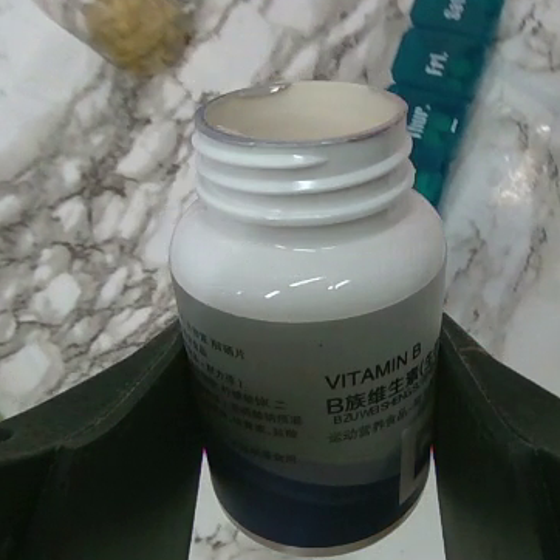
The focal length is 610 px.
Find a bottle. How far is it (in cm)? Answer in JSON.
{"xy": [307, 257], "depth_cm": 9.2}
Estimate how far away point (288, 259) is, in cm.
9.3
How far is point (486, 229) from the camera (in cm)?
27.8
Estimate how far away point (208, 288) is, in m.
0.095
